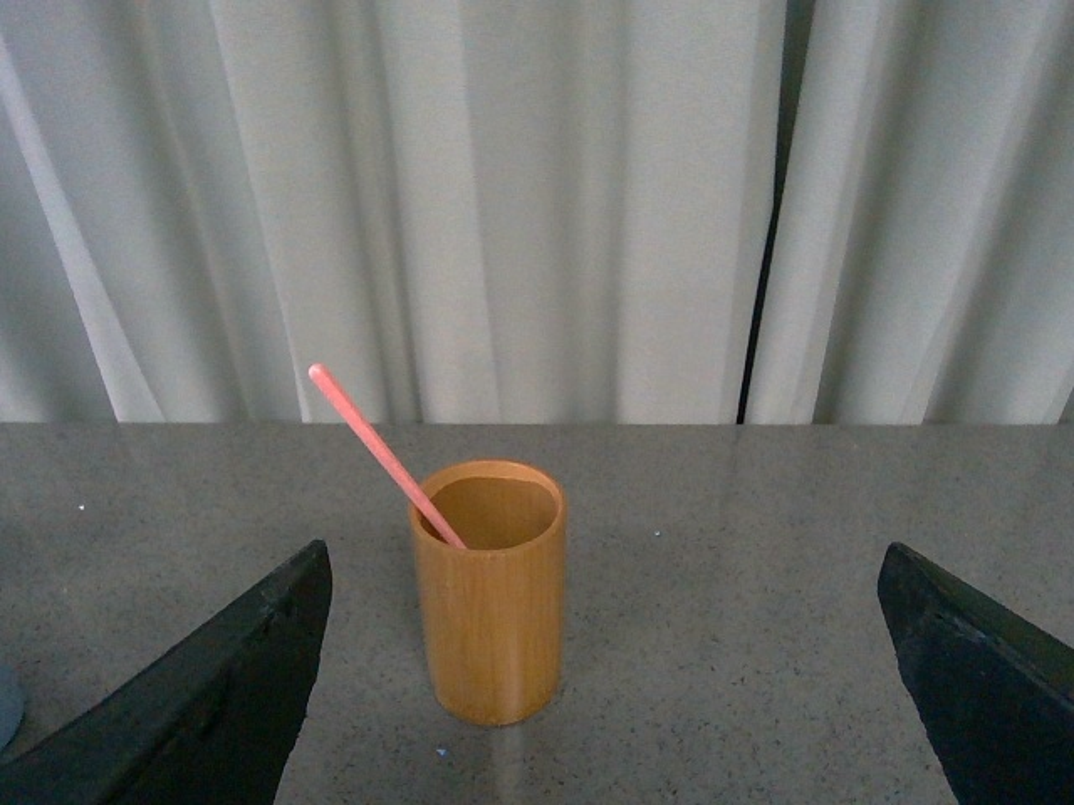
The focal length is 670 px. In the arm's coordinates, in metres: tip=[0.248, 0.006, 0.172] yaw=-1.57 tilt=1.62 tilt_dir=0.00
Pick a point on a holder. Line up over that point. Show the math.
Holder: at (489, 597)
Where the gripper would land: below the image
Offset right in the image ≈ -0.036 m
Offset up in the image ≈ 0.167 m
Image right, in the arm's axes = (cos(yaw), sin(yaw)) = (cos(-1.57), sin(-1.57)) = (0.001, -1.000)
Image up, in the arm's axes = (-sin(yaw), cos(yaw)) = (1.000, 0.001)
Move = offset right × image right + offset up × image up = -0.036 × (0.001, -1.000) + 0.167 × (1.000, 0.001) = (0.167, 0.036) m
New position = tip + move = (0.248, 0.006) + (0.167, 0.036) = (0.415, 0.042) m
Length of the move = √(0.167² + 0.036²) = 0.171 m
Lined up to begin with (within 0.02 m)? 0.171 ≥ 0.02, so no
